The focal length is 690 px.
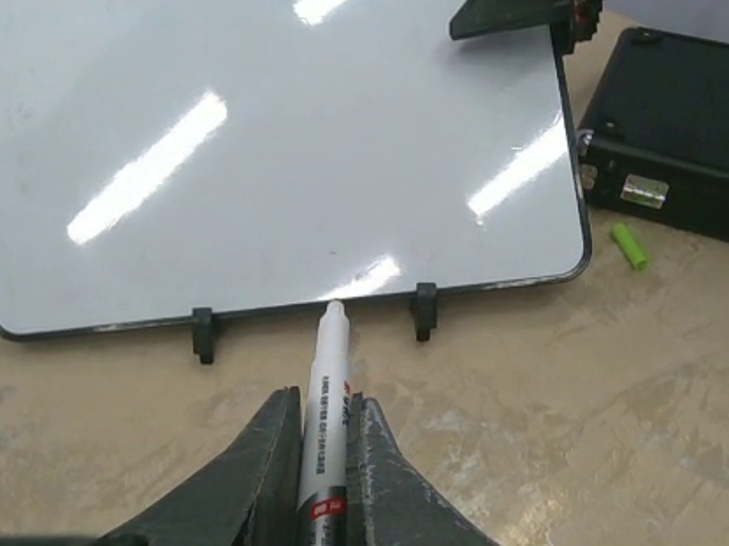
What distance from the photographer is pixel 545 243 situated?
1.535 ft

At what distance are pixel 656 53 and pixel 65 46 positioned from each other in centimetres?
48.9

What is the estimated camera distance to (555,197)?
47.4 cm

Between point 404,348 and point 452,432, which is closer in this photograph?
point 452,432

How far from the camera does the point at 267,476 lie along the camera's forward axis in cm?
9.1

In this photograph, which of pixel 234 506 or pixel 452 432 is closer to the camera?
pixel 234 506

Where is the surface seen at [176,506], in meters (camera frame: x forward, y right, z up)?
(0.079, -0.022, -0.027)

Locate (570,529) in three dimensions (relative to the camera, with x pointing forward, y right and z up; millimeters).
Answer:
(382, 116, -145)

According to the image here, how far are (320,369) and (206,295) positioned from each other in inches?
13.10

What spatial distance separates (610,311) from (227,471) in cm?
44.4

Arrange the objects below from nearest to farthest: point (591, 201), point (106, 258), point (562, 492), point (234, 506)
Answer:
point (234, 506) → point (562, 492) → point (106, 258) → point (591, 201)

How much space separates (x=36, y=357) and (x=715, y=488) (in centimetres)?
44.8

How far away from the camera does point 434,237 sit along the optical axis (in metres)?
0.469

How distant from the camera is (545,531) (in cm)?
38.1

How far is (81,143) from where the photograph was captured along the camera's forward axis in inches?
18.95

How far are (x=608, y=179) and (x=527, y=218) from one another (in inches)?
4.34

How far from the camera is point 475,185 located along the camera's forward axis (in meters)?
0.475

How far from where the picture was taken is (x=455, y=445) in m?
0.420

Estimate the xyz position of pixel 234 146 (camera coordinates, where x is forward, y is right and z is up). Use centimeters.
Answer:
(48.1, -9.1, 8.8)

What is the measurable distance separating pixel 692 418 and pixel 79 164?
1.454 ft

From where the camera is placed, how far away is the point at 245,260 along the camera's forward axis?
0.467m

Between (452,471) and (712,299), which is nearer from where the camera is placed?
(452,471)

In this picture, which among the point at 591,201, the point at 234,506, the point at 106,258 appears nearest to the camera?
the point at 234,506
